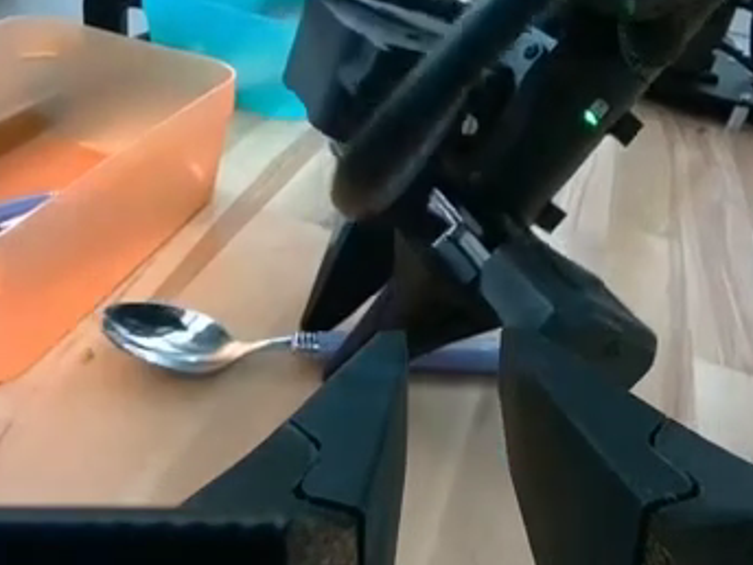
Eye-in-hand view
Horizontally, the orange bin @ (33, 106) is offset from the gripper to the left.
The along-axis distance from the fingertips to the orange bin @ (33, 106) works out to 0.29 meters.
